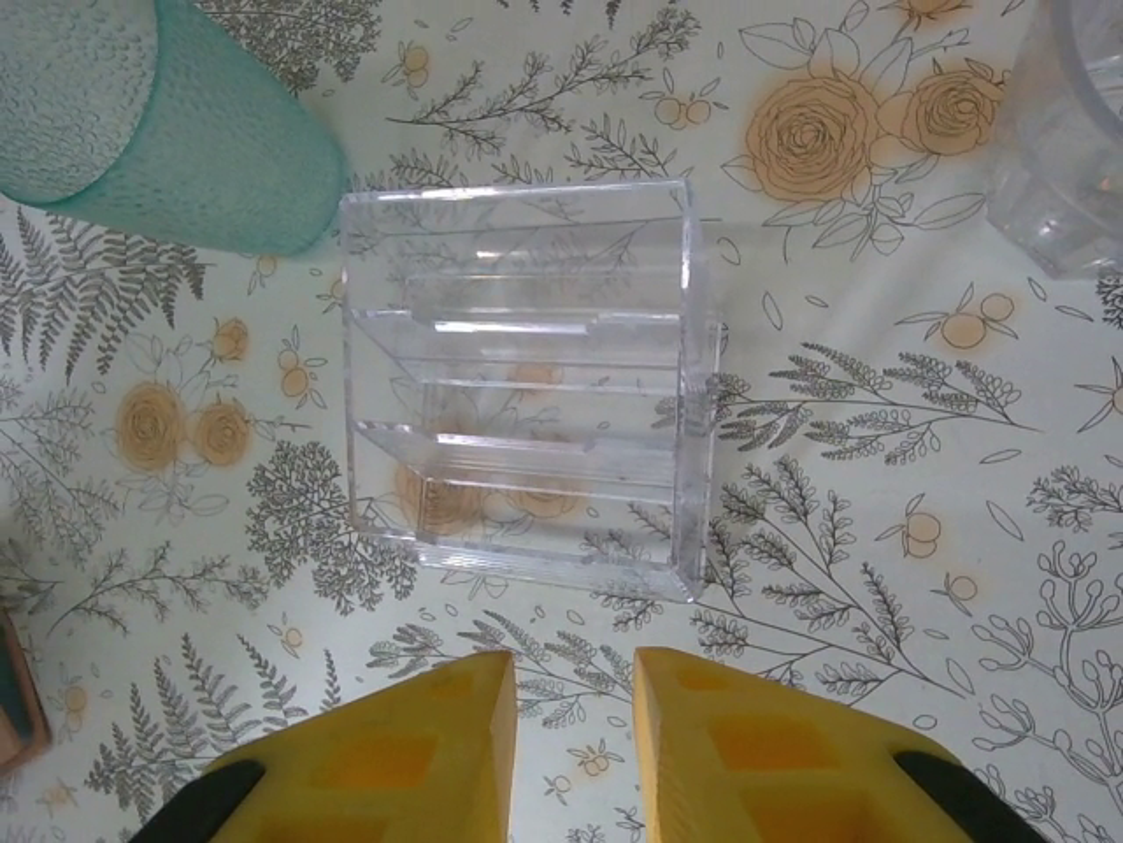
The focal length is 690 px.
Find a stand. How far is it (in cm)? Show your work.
Location: (527, 389)
Opposite edges: (528, 186), (536, 579)
Apparent size = √((536 − 528)² + (579 − 186)²) = 393 px
Actual size ≈ 13.6 cm
Distance = focal length × actual size / apparent size = 690 × 13.6 / 393 = 23.9 cm
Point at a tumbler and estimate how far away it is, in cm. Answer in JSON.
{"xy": [176, 122], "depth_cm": 18.9}
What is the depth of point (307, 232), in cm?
26.2
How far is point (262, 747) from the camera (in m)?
0.066
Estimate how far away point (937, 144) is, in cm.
20.8
